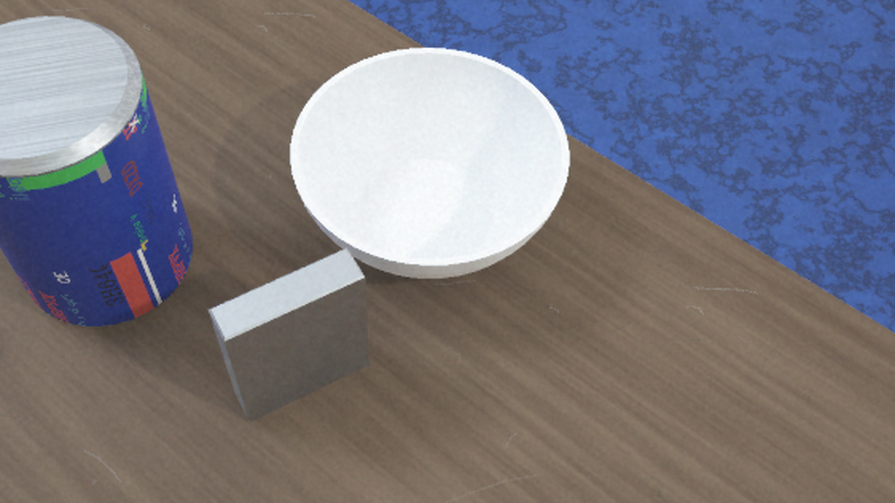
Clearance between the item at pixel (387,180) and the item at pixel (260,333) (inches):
0.6 inches
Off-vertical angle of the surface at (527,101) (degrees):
14°
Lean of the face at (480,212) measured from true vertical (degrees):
90°
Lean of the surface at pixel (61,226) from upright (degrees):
0°
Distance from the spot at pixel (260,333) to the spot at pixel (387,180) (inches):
5.4 inches
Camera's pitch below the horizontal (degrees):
56°
